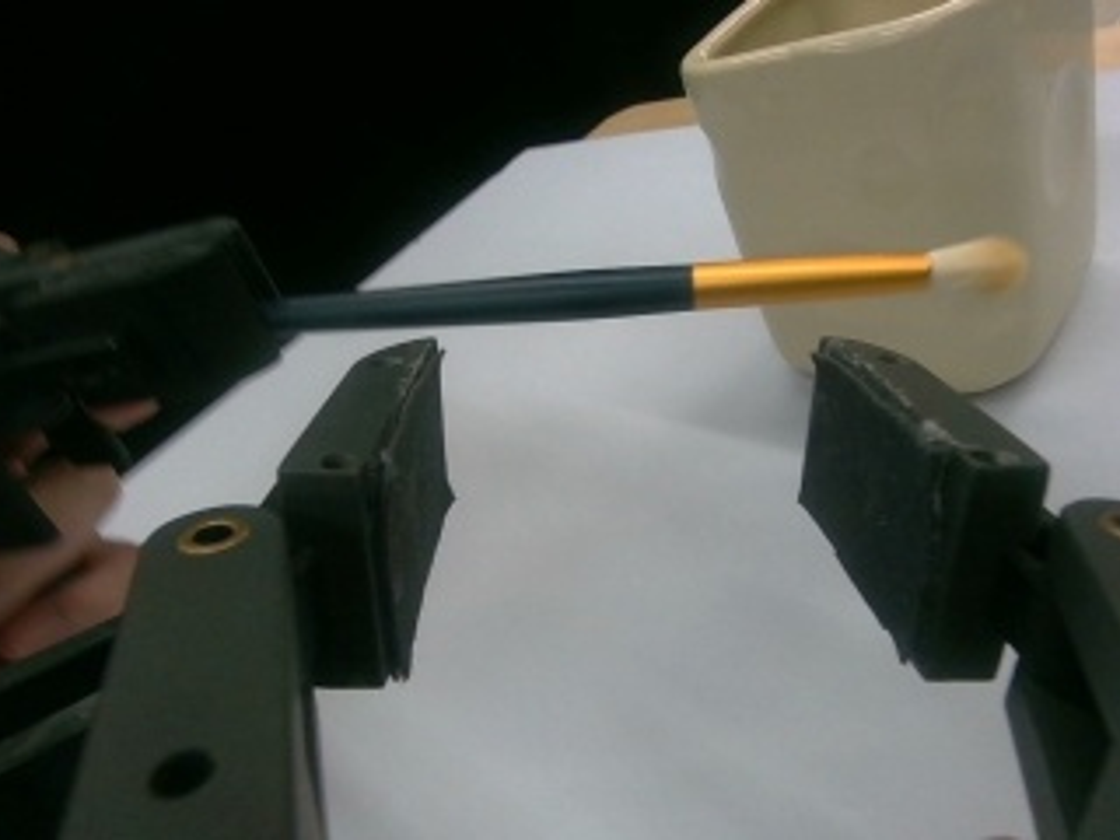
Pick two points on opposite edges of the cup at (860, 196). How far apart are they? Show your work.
True size ≈ 10.0 cm
Opposite edges: (722, 196), (1093, 196)
Apparent size = 1093 - 722 = 371 px
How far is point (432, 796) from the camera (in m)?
0.196
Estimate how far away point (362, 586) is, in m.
0.078
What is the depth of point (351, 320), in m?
0.133
